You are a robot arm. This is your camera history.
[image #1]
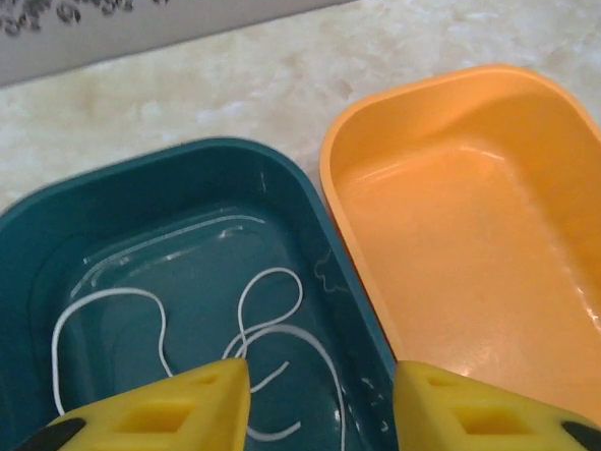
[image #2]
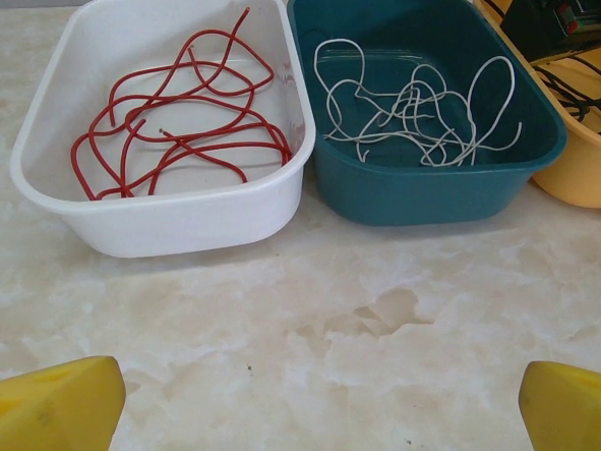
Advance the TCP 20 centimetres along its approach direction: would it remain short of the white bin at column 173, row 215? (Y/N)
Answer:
N.
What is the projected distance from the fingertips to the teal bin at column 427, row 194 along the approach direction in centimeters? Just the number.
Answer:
15.2
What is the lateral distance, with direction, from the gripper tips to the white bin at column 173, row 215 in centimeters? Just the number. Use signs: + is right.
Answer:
-7.4
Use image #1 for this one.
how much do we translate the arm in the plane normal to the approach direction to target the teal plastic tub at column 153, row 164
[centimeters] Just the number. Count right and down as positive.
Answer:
[-8.4, -1.6]
